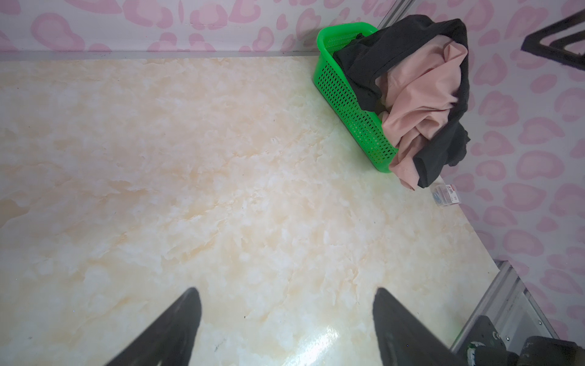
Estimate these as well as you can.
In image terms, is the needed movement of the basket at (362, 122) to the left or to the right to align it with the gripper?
Left.
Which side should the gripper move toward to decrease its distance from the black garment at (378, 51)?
Right.
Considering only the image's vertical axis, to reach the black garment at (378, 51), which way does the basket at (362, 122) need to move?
Up.
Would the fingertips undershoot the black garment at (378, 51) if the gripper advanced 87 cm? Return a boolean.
False
